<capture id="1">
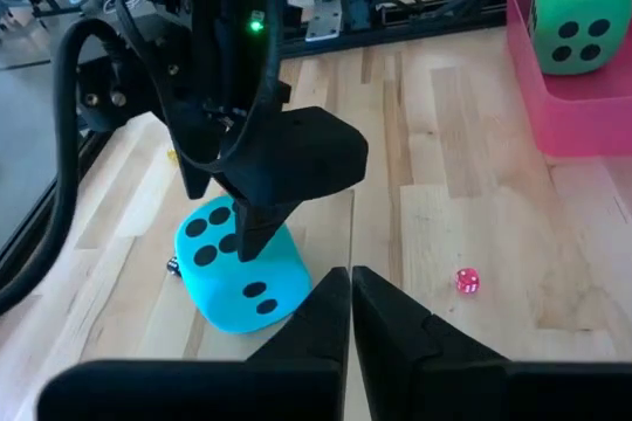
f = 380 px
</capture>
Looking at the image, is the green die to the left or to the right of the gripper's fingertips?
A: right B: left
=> A
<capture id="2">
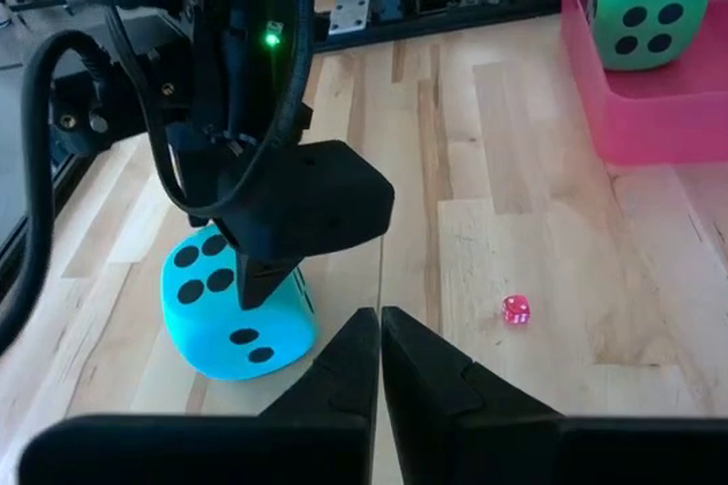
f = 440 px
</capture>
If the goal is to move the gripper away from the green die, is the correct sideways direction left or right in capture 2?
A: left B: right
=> A
